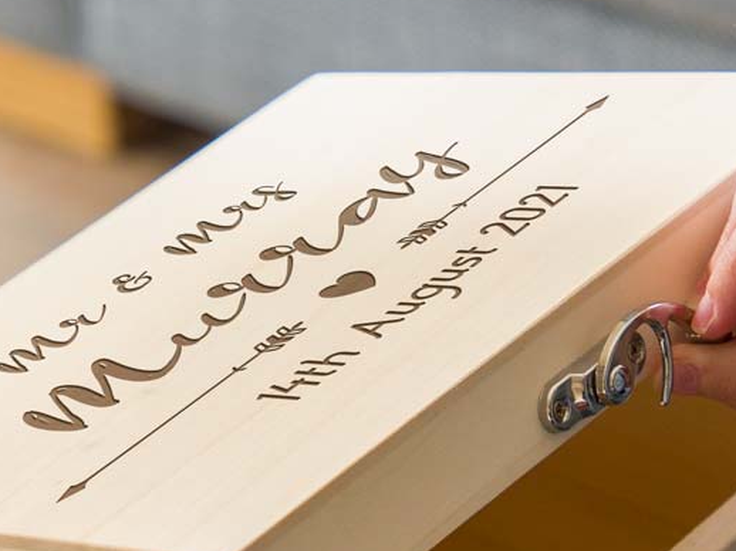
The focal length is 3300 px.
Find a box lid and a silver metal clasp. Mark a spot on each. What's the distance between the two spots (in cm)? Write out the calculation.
Box lid: at (246, 375), depth ≈ 88.8 cm
Silver metal clasp: at (608, 372), depth ≈ 90.8 cm
Offset in the image plane ≈ 9.9 cm
Depth offset = 90.8 - 88.8 = 2.0 cm
Straight-line distance = sqrt(offset in the image plane^2 + depth offset^2) = sqrt(9.9^2 + 2.0^2) = 10.1 cm
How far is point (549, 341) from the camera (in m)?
0.898
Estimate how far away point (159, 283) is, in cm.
94.6
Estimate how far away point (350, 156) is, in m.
1.000
